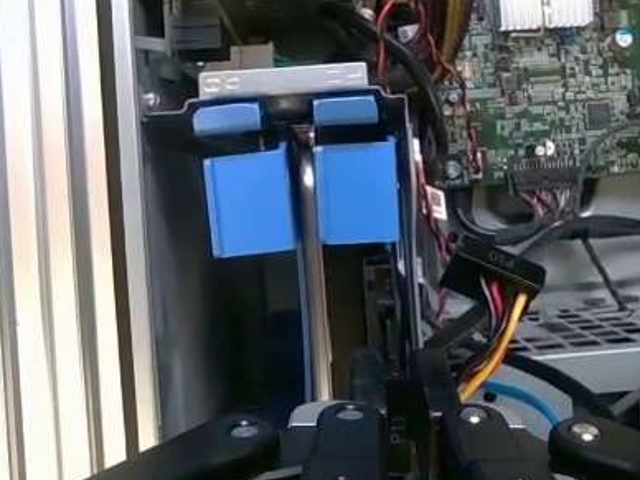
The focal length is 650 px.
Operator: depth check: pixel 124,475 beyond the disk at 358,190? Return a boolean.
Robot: false
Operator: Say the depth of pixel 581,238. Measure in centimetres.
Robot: 30.4 centimetres
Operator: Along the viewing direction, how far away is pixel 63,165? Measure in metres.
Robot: 0.338 metres
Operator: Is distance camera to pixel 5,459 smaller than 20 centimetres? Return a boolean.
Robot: false
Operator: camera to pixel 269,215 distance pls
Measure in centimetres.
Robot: 17.3 centimetres
